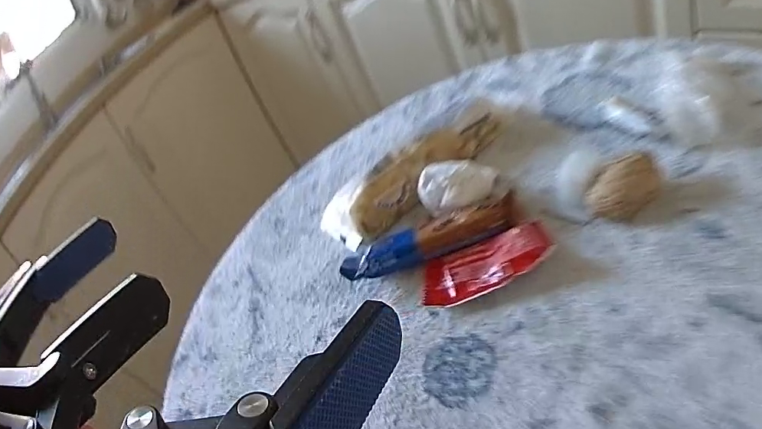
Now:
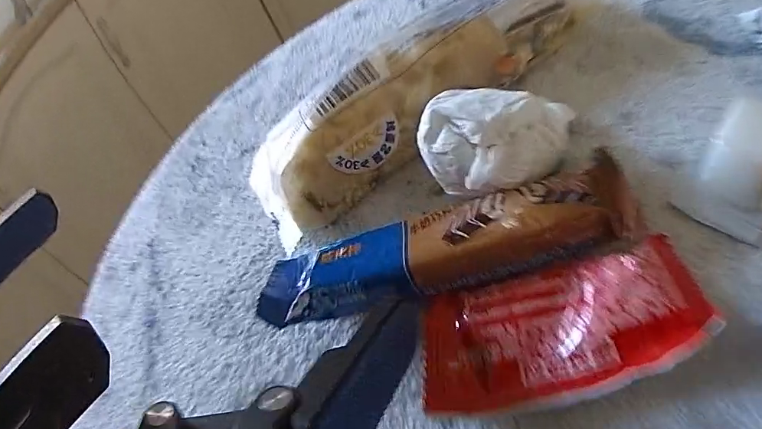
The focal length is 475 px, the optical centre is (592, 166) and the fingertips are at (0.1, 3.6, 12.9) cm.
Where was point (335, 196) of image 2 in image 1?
[377, 223]
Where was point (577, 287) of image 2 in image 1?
[494, 247]
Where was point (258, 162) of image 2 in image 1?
[327, 213]
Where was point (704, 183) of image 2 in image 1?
[560, 197]
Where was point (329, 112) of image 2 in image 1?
[372, 179]
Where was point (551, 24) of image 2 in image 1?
[484, 127]
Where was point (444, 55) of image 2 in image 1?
[429, 149]
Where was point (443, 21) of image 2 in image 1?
[427, 131]
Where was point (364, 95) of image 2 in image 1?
[390, 170]
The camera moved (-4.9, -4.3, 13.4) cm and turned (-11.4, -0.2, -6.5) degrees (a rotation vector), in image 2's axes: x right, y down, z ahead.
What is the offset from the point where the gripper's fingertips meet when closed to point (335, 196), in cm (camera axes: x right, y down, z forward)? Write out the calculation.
In image 1: (377, 223)
Lens distortion: significant, but it mostly cancels in the depth
Without the rotation = (377, 223) rotated by (11.4, 0.2, 6.5) degrees = (379, 104)
Shift in y = 104 − 196 = -92 px
Pixels from centre = 104 − 166 = -62 px
Depth = (focal length × move down − pixels from centre × move ahead) / shift = (475 × (-4.3) − (-62) × 13.4) / (-92) = (-2042.5 − (-830.8)) / (-92) = -1211.7 / (-92) = 13.2 cm
Right of the camera ≈ -8.0 cm
Down from the camera ≈ 0.9 cm
Offset = (right, down, depth) − fingertips = (-8.0, 0.9, 13.2) − (0.1, 3.6, 12.9) = (-8.1, -2.7, 0.3) cm
Would closing now pinch that exact spot? no
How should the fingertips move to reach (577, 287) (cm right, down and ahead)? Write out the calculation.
In image 1: (494, 247)
Lens distortion: small
Without the rotation = (494, 247) rotated by (11.4, 0.2, 6.5) degrees = (494, 141)
Shift in y = 141 − 287 = -146 px
Pixels from centre = 141 − 166 = -25 px
Depth = (focal length × move down − pixels from centre × move ahead) / shift = (475 × (-4.3) − (-25) × 13.4) / (-146) = (-2042.5 − (-335)) / (-146) = -1707.5 / (-146) = 11.7 cm
Right of the camera = (x − centre x) × depth / focal length = (577 − 592) × 11.7 / 475 = -0.4 cm
Down from the camera = (y − centre y) × depth / focal length = (287 − 166) × 11.7 / 475 = 3.0 cm
Offset = (right, down, depth) − fingertips = (-0.4, 3.0, 11.7) − (0.1, 3.6, 12.9) = (-0.5, -0.6, -1.2) cm
Would closing now pinch that exact spot? yes
